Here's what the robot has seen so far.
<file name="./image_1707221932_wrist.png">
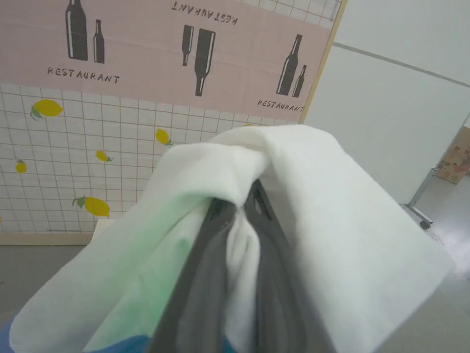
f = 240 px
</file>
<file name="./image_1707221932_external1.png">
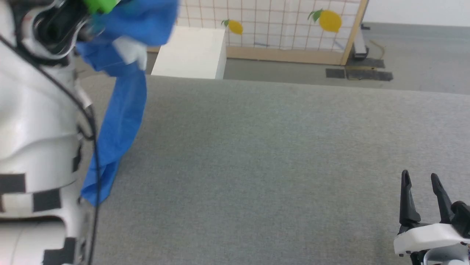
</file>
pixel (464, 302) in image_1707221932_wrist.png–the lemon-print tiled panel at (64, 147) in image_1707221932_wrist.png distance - 1808 millimeters
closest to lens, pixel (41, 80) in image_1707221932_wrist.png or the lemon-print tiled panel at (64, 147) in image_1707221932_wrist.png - Pixel (41, 80) in image_1707221932_wrist.png
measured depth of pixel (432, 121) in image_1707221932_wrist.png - 1262 millimeters
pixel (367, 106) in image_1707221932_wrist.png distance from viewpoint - 1100 millimeters
